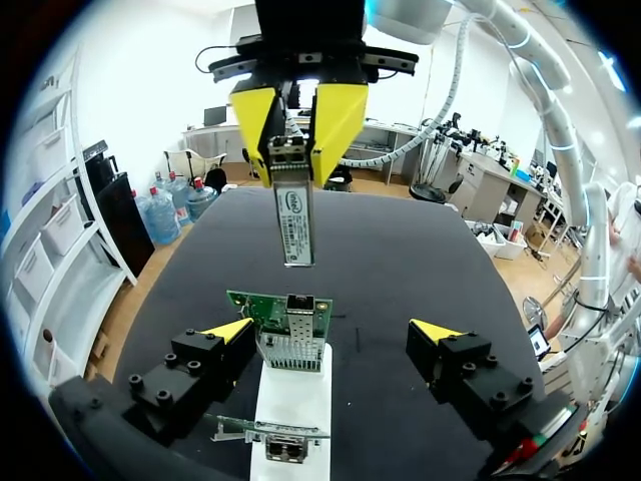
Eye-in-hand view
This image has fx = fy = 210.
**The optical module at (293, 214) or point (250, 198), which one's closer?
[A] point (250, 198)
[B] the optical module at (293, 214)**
[B] the optical module at (293, 214)

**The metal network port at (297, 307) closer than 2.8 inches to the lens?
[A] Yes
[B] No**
[B] No

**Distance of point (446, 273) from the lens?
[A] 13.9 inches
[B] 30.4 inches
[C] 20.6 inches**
[A] 13.9 inches

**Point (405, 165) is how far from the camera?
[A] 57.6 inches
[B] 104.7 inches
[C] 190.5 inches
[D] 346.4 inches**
[B] 104.7 inches

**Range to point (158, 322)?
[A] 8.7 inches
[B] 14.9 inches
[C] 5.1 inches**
[A] 8.7 inches

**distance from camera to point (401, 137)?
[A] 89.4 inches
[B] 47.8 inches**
[A] 89.4 inches

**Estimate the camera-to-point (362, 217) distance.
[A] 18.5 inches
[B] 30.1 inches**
[A] 18.5 inches

